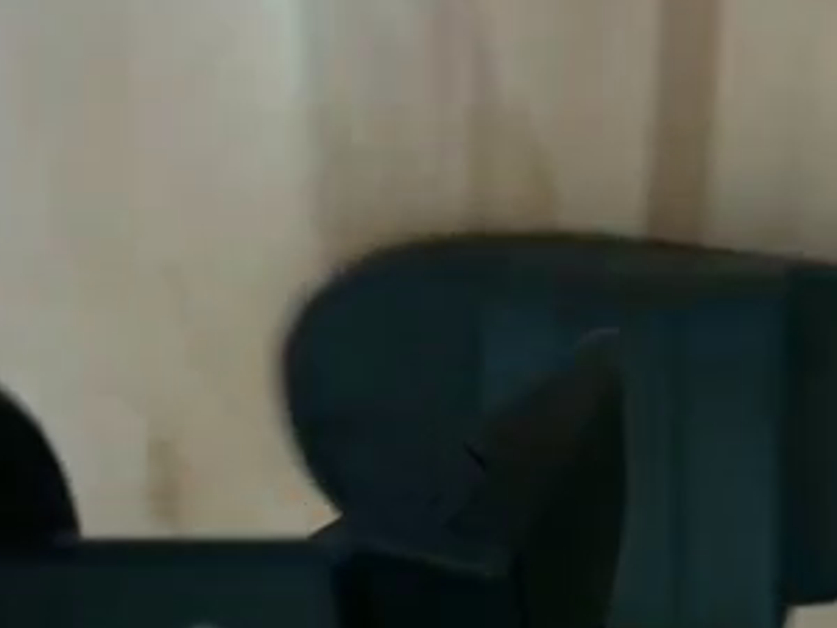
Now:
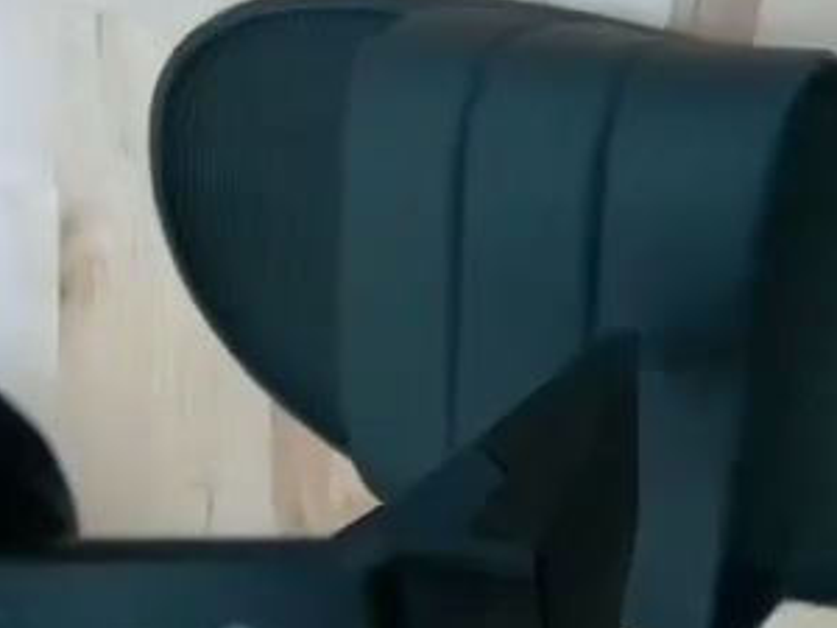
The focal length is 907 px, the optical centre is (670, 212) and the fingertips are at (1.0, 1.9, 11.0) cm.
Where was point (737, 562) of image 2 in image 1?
[787, 576]
